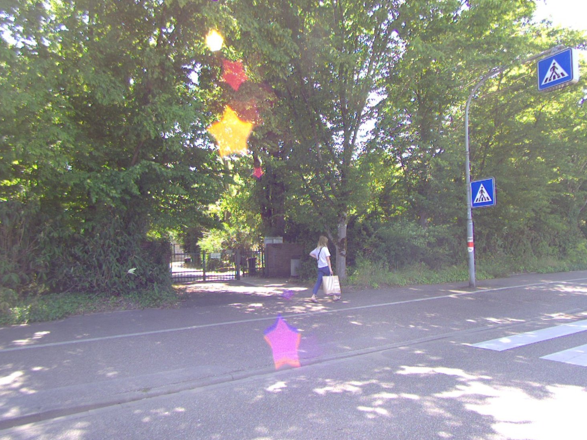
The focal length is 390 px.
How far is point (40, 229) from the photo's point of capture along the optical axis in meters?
8.64

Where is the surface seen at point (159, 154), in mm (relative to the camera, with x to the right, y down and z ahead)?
(-3456, -1624, 9991)

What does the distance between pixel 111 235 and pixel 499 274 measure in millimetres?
13328

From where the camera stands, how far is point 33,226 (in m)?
8.72

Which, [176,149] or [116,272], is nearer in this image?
[176,149]

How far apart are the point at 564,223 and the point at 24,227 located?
24089mm

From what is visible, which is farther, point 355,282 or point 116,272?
point 355,282

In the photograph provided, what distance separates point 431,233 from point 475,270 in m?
2.37

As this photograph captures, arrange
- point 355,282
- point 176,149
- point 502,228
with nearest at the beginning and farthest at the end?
point 176,149 → point 355,282 → point 502,228

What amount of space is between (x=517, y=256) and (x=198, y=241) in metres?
20.9

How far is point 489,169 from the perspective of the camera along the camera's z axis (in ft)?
57.9

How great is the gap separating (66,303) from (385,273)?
30.6ft

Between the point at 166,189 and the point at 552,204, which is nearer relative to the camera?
the point at 166,189

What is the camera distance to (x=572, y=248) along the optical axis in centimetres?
2038

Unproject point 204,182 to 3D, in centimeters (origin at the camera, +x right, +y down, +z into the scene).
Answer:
(-208, -85, 909)

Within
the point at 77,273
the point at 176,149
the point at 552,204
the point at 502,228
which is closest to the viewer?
the point at 176,149

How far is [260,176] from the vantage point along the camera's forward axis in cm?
2088

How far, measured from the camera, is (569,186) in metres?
24.3

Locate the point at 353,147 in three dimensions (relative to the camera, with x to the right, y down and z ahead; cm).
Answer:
(207, -243, 1394)

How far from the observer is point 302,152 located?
45.1ft

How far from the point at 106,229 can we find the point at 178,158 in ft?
7.81

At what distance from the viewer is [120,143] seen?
10.2m

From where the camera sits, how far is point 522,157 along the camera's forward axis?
21620 mm
